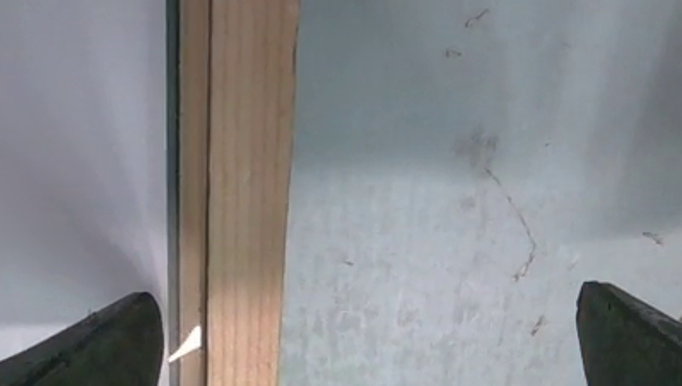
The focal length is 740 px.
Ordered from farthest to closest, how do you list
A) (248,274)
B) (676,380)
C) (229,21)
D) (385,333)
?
(385,333)
(248,274)
(229,21)
(676,380)

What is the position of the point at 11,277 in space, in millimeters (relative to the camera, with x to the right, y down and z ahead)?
(-68, 17, 153)

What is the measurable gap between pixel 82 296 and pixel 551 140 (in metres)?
0.109

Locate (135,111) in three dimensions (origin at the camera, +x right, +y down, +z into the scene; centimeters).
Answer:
(-4.0, -1.6, 14.6)

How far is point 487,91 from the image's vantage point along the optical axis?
160 millimetres

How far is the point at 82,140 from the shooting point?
0.146 meters

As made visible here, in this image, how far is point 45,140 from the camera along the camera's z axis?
0.144m

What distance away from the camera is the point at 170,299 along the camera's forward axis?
0.161 meters

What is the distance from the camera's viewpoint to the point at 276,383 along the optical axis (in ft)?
0.541

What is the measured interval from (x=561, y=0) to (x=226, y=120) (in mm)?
75

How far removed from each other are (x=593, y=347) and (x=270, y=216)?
68 millimetres

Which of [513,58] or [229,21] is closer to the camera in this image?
[229,21]

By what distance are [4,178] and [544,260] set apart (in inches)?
4.81

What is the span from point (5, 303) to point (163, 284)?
3.2 centimetres

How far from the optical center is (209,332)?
154 millimetres

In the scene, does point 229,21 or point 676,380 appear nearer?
point 676,380

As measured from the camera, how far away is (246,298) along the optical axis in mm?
153

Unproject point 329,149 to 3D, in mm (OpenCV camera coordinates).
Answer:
(-2, -9, 157)

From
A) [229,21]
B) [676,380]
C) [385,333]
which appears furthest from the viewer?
[385,333]

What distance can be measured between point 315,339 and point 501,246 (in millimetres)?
50

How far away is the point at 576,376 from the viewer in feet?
0.645

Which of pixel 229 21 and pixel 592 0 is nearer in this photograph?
pixel 229 21

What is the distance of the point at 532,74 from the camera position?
160 mm
